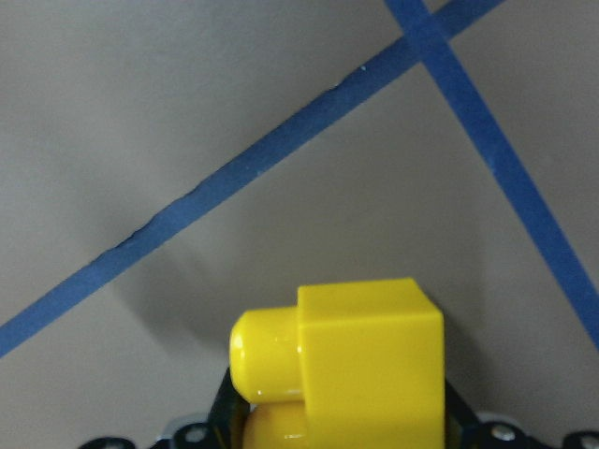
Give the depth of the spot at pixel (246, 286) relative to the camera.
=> 6.5 in
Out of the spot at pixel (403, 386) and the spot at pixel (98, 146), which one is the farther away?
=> the spot at pixel (98, 146)
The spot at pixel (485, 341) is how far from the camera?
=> 6.5 in
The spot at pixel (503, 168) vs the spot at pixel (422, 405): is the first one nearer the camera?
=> no
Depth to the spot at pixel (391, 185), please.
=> 6.1 in
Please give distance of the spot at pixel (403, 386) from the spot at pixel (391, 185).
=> 2.7 in
